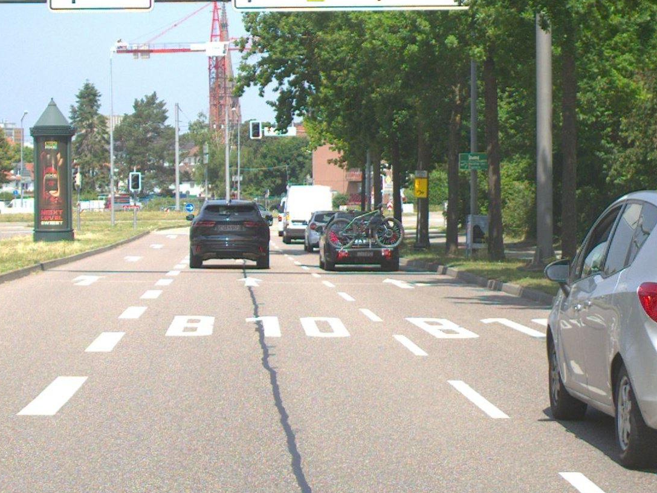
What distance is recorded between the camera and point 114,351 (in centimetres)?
2045

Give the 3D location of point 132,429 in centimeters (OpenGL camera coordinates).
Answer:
(-130, -120, -1369)

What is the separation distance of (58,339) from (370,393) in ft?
21.3

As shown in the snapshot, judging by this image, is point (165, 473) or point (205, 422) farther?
point (205, 422)

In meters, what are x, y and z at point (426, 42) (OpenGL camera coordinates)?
(2.19, 4.53, -46.35)

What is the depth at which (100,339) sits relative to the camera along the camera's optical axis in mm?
22358

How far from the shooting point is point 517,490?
11.0 meters

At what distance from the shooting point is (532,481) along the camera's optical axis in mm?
11339

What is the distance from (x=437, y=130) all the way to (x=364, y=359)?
1919 inches

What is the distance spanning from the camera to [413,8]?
43279mm

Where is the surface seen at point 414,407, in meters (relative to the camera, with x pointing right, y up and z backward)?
(0.64, -1.18, -15.37)

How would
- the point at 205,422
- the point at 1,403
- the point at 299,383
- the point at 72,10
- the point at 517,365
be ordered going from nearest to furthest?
the point at 205,422, the point at 1,403, the point at 299,383, the point at 517,365, the point at 72,10

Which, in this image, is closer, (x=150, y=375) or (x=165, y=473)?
(x=165, y=473)

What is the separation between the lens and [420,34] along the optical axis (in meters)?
46.2

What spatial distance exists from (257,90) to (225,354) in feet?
168

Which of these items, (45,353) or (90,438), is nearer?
(90,438)

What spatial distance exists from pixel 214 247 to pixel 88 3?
25.2ft

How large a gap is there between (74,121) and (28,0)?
3457 cm

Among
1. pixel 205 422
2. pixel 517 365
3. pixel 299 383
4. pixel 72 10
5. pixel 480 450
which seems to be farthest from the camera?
pixel 72 10

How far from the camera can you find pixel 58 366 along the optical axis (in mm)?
18635

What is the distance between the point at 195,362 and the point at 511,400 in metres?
4.29

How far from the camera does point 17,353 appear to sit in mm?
20171

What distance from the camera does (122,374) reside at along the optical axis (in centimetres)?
1788
